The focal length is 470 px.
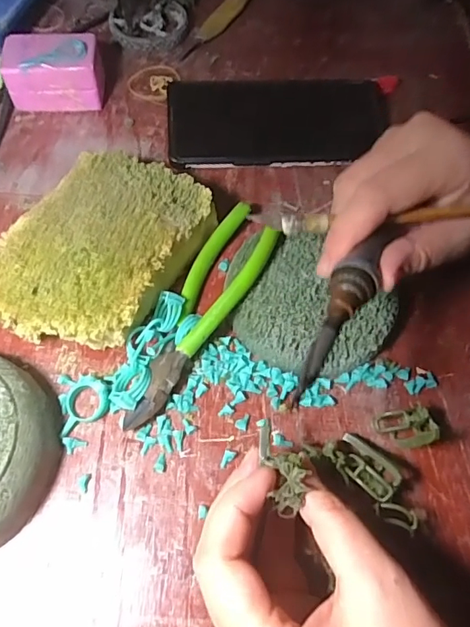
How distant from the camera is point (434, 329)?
305 mm

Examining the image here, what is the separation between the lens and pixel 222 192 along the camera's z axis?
348 mm

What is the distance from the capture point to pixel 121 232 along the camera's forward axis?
0.915 feet

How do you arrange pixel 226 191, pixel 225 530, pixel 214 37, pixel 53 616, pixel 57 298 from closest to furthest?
pixel 225 530 → pixel 53 616 → pixel 57 298 → pixel 226 191 → pixel 214 37

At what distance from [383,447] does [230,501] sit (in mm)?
111

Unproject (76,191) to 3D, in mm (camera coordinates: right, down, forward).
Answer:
(-98, -76, 294)

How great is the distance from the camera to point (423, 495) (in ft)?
0.84

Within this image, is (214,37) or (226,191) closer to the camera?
(226,191)

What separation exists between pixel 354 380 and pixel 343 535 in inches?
4.21

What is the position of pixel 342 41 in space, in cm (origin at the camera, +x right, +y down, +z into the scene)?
(10.0, -25.3, 44.1)

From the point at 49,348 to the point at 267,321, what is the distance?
0.13m

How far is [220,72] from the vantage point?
0.41 meters

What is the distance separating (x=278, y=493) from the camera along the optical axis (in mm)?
202

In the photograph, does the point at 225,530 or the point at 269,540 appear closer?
the point at 225,530

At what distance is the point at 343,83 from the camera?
15.18 inches

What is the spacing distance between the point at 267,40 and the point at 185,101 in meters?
0.13

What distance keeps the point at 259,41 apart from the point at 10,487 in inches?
16.24

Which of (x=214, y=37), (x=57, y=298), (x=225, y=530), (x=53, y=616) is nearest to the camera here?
(x=225, y=530)

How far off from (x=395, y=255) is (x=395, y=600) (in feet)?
0.48

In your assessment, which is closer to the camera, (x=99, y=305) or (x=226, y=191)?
(x=99, y=305)

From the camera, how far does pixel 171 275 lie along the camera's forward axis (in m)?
0.31

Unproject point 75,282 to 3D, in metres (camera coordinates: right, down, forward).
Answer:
(-0.090, -0.018, 0.268)

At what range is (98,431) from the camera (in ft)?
0.87
